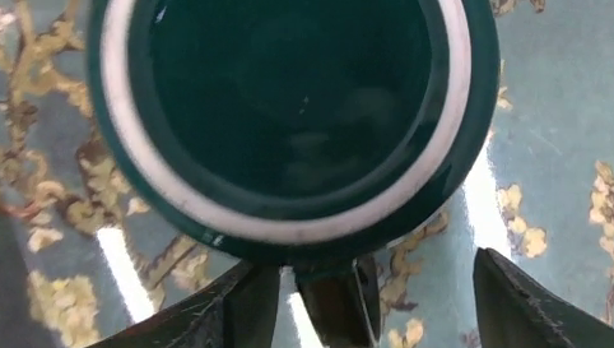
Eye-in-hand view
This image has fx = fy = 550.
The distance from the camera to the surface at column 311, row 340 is 20.0 centimetres.
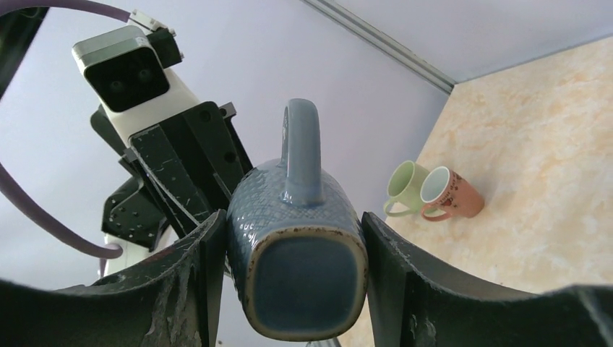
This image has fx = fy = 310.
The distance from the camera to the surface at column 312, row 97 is 80.1 centimetres.
